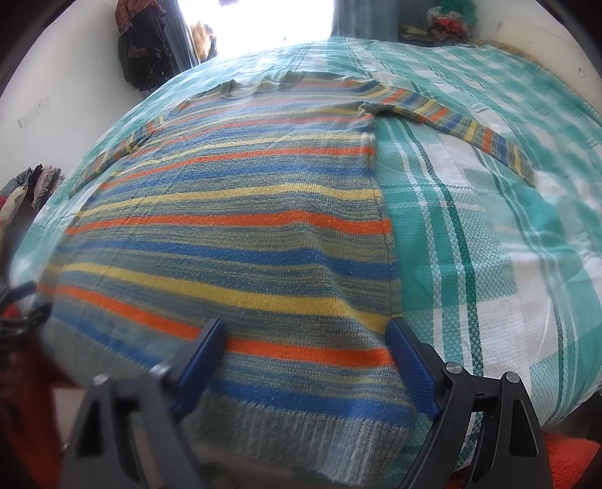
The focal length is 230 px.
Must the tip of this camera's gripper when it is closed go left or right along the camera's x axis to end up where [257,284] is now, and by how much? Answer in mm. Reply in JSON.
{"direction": "left", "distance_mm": 26}

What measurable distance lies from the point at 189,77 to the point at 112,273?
0.984 metres

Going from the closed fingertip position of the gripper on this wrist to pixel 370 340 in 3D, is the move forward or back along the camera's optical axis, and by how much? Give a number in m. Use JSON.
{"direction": "back", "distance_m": 0.029}

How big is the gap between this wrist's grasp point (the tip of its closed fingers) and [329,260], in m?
0.037

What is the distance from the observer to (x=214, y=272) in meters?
0.128

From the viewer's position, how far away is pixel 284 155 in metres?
0.185

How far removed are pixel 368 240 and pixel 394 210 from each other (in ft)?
0.112

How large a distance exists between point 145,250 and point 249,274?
87 millimetres

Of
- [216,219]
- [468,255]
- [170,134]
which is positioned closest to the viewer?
[468,255]

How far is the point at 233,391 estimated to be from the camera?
9.2 centimetres

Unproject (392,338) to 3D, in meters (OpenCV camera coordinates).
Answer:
(0.041, 0.037, 0.098)

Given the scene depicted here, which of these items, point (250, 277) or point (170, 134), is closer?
point (250, 277)

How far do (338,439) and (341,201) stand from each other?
137 millimetres

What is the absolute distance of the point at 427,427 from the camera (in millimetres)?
77

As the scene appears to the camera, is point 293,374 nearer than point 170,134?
Yes

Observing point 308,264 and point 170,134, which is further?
point 170,134

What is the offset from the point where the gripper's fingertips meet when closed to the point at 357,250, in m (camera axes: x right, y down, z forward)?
(0.029, -0.041, 0.001)

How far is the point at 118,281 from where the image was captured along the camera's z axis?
12.4cm

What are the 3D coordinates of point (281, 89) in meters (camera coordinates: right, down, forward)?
(-0.038, -0.285, 0.316)

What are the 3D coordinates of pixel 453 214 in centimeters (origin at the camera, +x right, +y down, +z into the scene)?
(10.5, -3.1, 13.8)

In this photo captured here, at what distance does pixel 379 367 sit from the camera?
93 millimetres

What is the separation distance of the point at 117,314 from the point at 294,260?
0.399 ft

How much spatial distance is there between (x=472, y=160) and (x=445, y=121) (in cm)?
11.3

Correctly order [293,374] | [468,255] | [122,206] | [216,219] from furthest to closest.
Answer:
1. [122,206]
2. [216,219]
3. [468,255]
4. [293,374]

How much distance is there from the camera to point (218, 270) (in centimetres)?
12.8

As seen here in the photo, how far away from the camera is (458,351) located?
96 mm

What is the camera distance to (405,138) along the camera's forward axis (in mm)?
201
